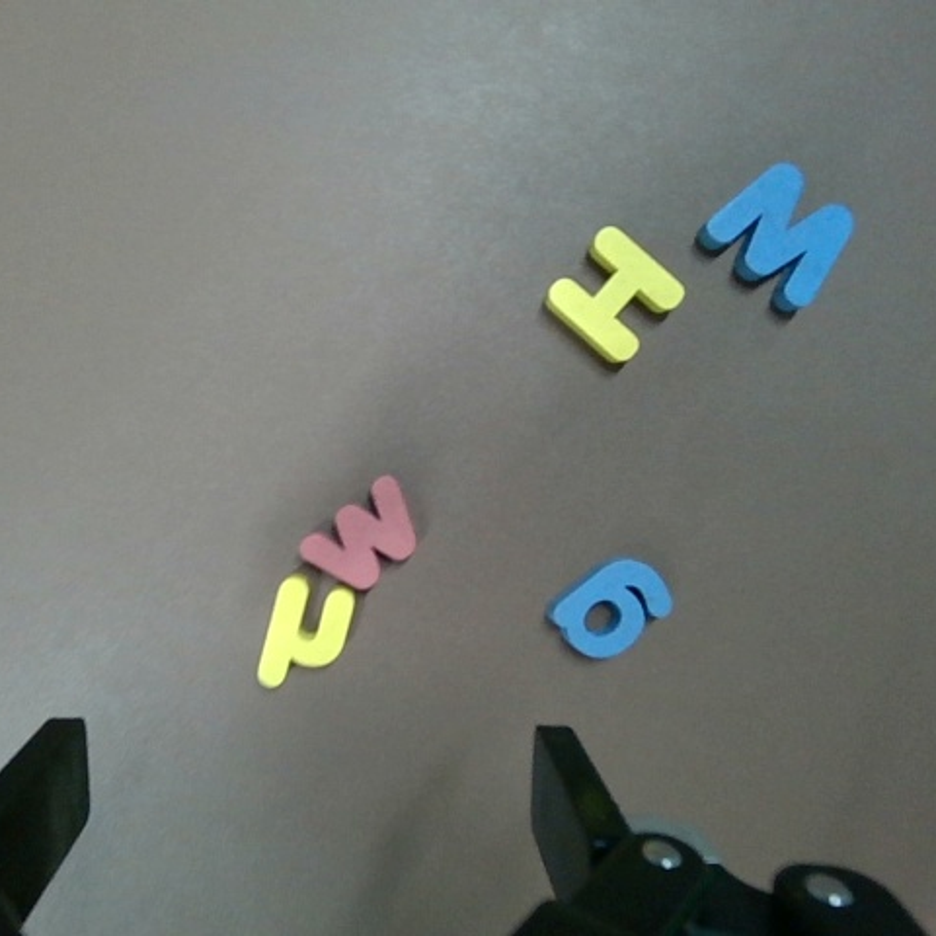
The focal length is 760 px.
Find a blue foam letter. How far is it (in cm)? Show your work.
Pixel: (806, 248)
Endpoints: (736, 195), (827, 272)
Size in pixels = sqrt((827 - 736)^2 + (272 - 195)^2) = 119 px
True size ≈ 3.6 cm
Depth = focal length * true size / size in pixels = 760 * 3.6 / 119 = 23.0 cm
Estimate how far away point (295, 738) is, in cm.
23.7
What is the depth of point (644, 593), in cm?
22.6
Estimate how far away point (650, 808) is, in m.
0.234
